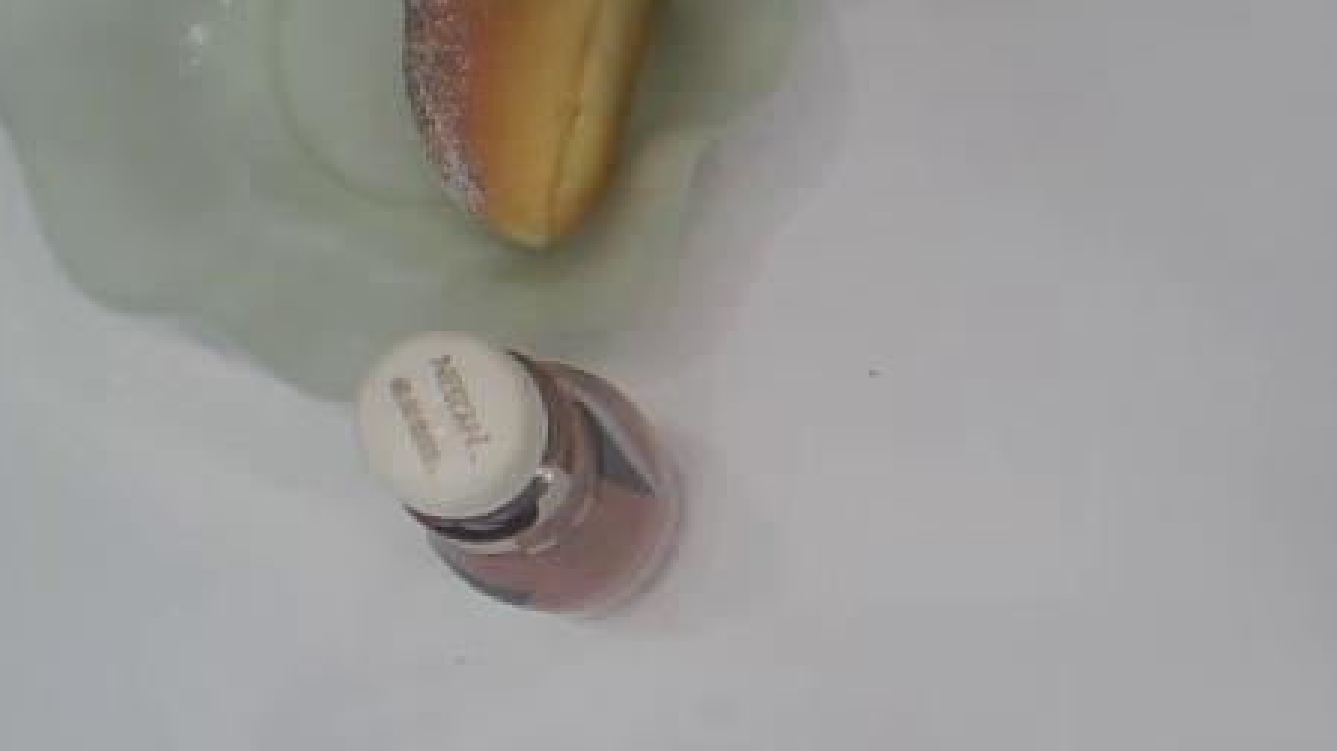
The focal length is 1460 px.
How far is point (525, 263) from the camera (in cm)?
40.1
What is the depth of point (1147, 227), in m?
0.40
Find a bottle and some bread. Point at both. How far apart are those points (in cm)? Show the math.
Bottle: pixel (507, 472), depth ≈ 25.2 cm
Bread: pixel (534, 55), depth ≈ 36.1 cm
Difference across the image ≈ 10.9 cm
Depth difference = 36.1 - 25.2 = 10.9 cm
Total distance = √(difference across the image² + depth difference²) = √(10.9² + 10.9²) = 15.4 cm
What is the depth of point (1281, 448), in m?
0.40
